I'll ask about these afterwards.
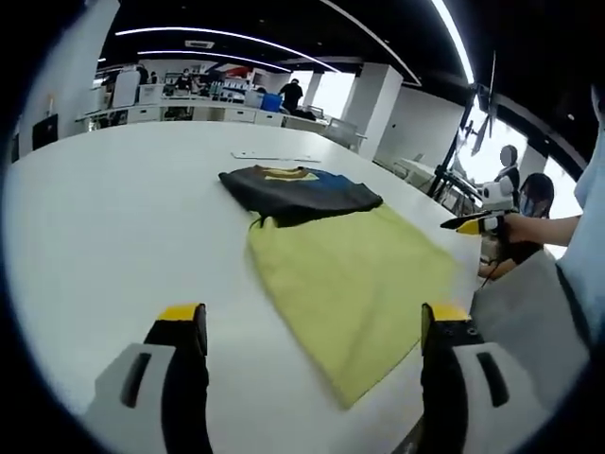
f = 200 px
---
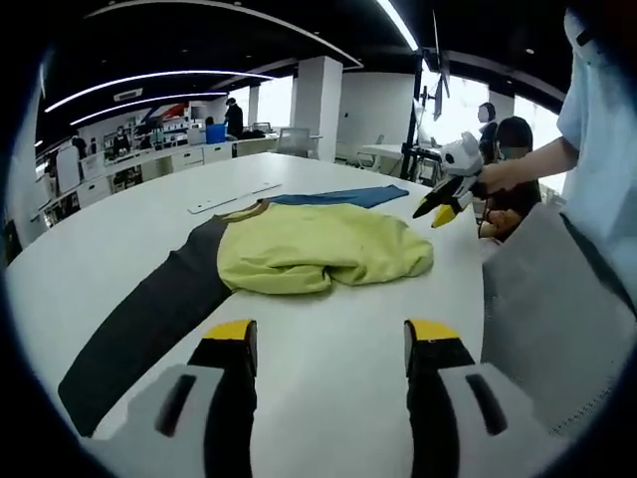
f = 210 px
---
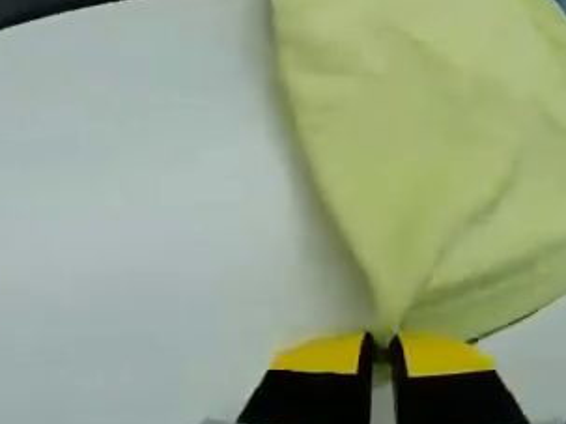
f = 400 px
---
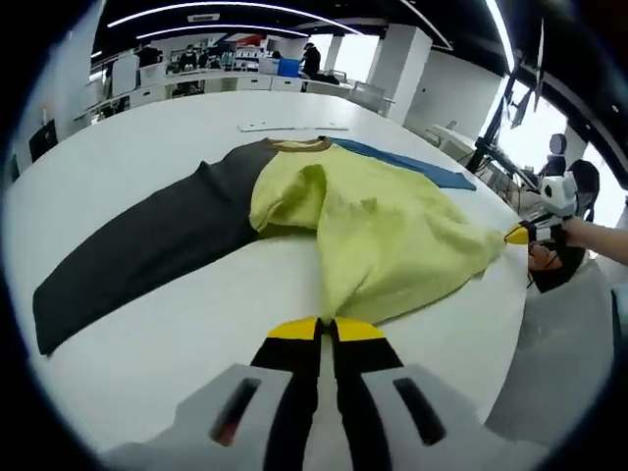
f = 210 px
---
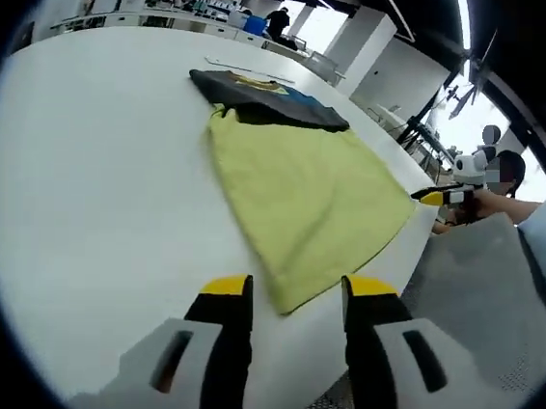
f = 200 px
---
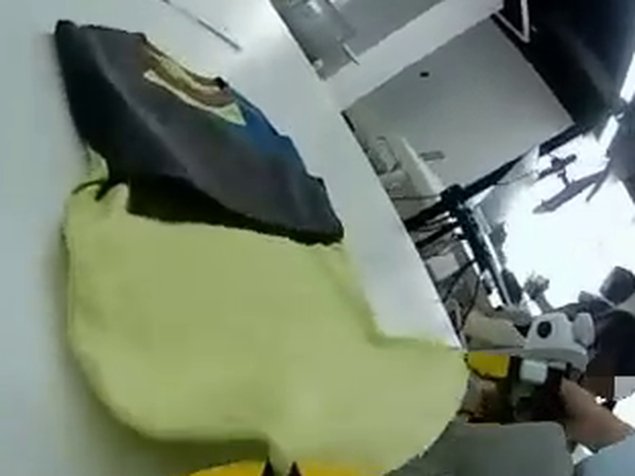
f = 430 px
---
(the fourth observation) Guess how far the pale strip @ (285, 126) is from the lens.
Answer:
429 mm
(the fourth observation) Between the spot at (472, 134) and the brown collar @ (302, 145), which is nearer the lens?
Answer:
the brown collar @ (302, 145)
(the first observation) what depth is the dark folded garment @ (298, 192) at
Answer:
360 mm
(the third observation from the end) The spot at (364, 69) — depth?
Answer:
3937 mm
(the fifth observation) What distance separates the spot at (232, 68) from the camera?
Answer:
421 mm
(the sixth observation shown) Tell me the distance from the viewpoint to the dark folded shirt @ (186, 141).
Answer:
300 mm
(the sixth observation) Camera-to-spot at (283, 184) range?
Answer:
409 mm
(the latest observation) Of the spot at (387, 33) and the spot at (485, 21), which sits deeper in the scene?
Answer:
the spot at (485, 21)
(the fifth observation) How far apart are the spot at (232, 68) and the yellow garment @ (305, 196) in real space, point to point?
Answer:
415 mm
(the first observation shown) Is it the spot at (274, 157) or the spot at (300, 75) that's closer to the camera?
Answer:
the spot at (274, 157)
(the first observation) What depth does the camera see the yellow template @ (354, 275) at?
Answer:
234 mm
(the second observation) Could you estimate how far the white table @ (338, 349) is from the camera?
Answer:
183 mm
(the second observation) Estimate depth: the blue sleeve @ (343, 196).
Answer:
556 mm
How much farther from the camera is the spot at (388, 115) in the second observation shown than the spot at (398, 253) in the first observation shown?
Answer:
3895 mm
